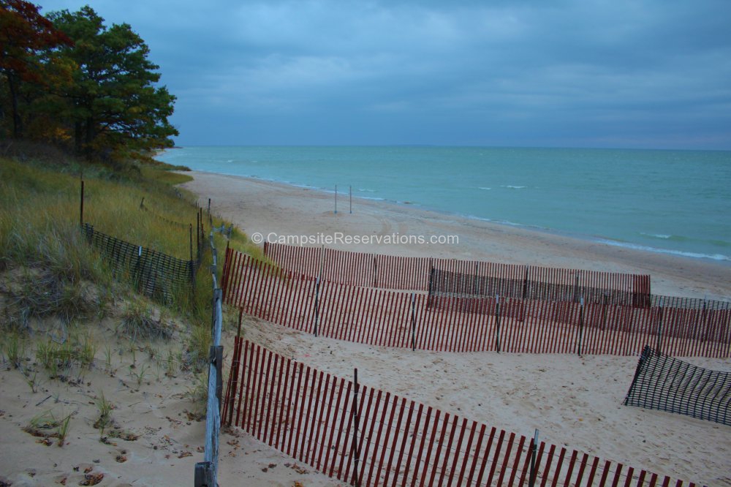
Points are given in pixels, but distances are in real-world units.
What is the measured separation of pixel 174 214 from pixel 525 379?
41.3 ft

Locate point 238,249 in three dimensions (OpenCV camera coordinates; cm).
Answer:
(-370, 18, 1463)

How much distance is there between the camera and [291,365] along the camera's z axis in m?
8.64

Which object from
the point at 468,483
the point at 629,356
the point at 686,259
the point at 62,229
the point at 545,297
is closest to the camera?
the point at 468,483

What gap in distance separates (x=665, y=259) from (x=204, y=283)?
26.3 metres

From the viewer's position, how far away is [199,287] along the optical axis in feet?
27.4

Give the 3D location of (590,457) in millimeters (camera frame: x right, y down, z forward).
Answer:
(2907, 2765, 6492)

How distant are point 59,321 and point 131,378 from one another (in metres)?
1.34

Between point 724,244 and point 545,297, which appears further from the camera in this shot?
point 724,244

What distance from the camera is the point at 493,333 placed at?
11.3 m

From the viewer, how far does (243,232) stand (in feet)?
75.5

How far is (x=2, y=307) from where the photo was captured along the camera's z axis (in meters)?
6.25

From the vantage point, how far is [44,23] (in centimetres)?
1631

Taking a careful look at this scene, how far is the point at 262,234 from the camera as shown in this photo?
25.2 metres

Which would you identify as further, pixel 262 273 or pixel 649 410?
pixel 262 273

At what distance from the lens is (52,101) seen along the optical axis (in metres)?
22.9

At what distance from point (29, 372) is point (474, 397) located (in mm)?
6000

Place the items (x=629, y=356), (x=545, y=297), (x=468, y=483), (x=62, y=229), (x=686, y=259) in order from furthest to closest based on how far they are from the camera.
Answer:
1. (x=686, y=259)
2. (x=545, y=297)
3. (x=629, y=356)
4. (x=62, y=229)
5. (x=468, y=483)

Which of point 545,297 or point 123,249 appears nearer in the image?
point 123,249

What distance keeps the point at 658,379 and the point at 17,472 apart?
355 inches

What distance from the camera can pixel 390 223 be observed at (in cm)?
3338

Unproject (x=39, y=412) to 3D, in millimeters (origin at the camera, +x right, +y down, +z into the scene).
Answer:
(-3147, 1635, 4852)

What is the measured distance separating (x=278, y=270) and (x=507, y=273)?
8590 millimetres
